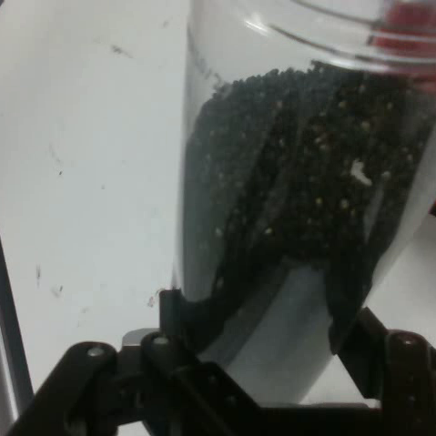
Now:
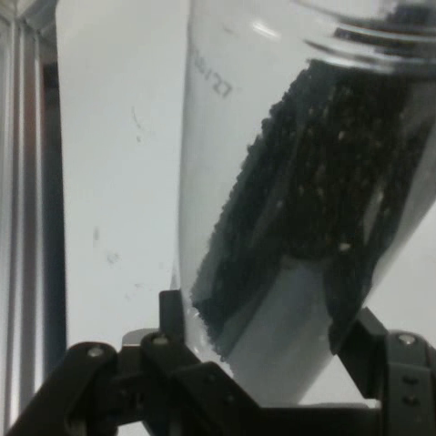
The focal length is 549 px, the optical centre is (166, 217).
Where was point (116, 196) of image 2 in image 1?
[51, 232]
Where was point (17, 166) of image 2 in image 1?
out of view
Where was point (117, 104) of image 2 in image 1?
[36, 146]
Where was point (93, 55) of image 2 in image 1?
[6, 105]
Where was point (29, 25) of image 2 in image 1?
out of view
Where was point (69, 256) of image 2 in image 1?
[16, 300]
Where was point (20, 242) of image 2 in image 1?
out of view
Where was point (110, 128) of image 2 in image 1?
[34, 170]
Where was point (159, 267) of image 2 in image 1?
[102, 288]
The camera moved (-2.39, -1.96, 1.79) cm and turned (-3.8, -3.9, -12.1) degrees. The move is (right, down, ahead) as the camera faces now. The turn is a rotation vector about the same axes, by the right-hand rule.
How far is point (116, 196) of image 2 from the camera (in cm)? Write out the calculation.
Same point in image 1: (51, 232)
Lens distortion: small
Corrected for the turn = (51, 232) rotated by (3.8, 3.9, 12.1) degrees = (92, 176)
Shift in x = 92 - 116 = -24 px
Pixels from centre = 92 - 166 = -74 px
Depth = (focal length · move right - pixels from centre · move ahead) / shift = (549 · (-2.39) - (-74) · 1.79) / (-24) = (-1312.11 - (-132.46)) / (-24) = -1179.65 / (-24) = 49.2 cm
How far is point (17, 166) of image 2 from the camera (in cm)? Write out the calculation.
Same point in image 1: out of view, so can't triangulate
Depth by eye ≈ 75.5 cm
